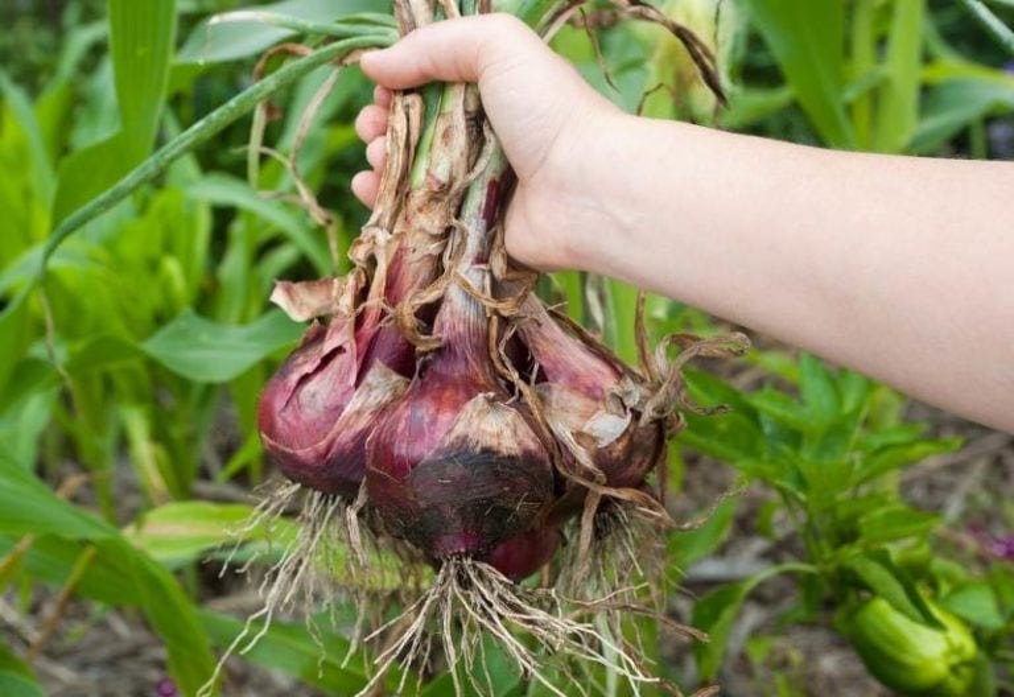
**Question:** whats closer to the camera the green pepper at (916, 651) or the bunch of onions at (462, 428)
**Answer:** bunch of onions

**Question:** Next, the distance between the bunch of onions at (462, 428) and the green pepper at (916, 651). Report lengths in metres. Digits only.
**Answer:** 0.382

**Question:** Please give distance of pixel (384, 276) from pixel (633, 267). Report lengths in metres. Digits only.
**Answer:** 0.109

